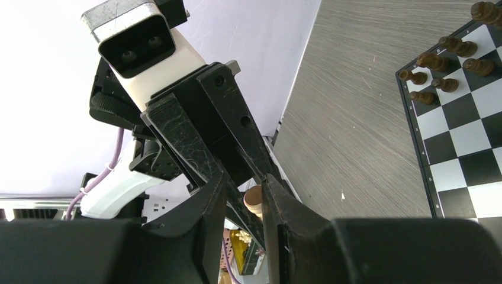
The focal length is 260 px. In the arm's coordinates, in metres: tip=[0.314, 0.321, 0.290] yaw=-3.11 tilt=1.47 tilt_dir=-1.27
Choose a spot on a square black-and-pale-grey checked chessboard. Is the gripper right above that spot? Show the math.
Square black-and-pale-grey checked chessboard: at (455, 125)
Where the gripper would land: right of the image
Gap right in the image ≈ -0.012 m
Gap up in the image ≈ 0.089 m
Image right, in the arm's axes = (cos(yaw), sin(yaw)) = (cos(-3.11), sin(-3.11)) = (-1.000, -0.032)
Image up, in the arm's axes = (-sin(yaw), cos(yaw)) = (0.032, -1.000)
Move = gap right × image right + gap up × image up = -0.012 × (-1.000, -0.032) + 0.089 × (0.032, -1.000) = (0.015, -0.089) m
Target = tip + move = (0.314, 0.321) + (0.015, -0.089) = (0.329, 0.232) m
Distance to move = √(0.015² + (-0.089)²) = 0.090 m
Lined up (within 0.02 m)? 0.090 ≥ 0.02, so no
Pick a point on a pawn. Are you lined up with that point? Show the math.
Pawn: at (445, 84)
Where the gripper would land: right of the image
Gap right in the image ≈ 0.002 m
Gap up in the image ≈ 0.130 m
Image right, in the arm's axes = (cos(yaw), sin(yaw)) = (cos(-3.11), sin(-3.11)) = (-1.000, -0.032)
Image up, in the arm's axes = (-sin(yaw), cos(yaw)) = (0.032, -1.000)
Move = gap right × image right + gap up × image up = 0.002 × (-1.000, -0.032) + 0.130 × (0.032, -1.000) = (0.002, -0.130) m
Target = tip + move = (0.314, 0.321) + (0.002, -0.130) = (0.316, 0.191) m
Distance to move = √(0.002² + (-0.130)²) = 0.130 m
Lined up (within 0.02 m)? 0.130 ≥ 0.02, so no
